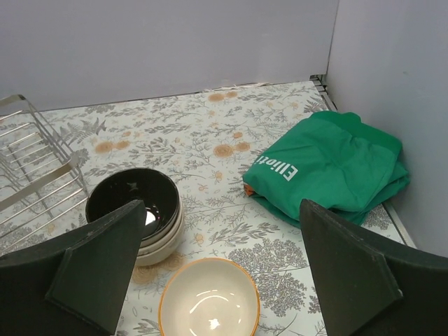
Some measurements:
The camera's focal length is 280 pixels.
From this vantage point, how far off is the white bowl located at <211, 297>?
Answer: 35.6cm
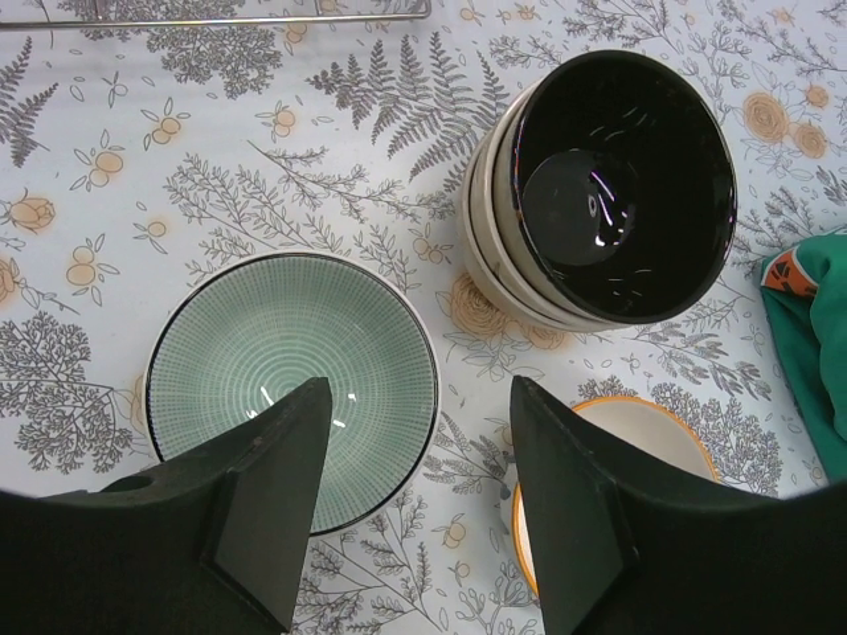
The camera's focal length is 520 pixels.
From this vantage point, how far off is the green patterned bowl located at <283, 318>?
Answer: 24.0cm
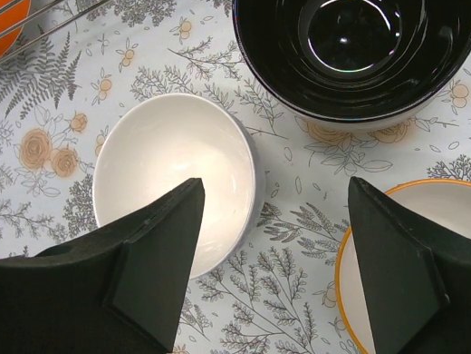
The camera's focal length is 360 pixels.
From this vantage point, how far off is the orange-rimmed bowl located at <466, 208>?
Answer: 19.7cm
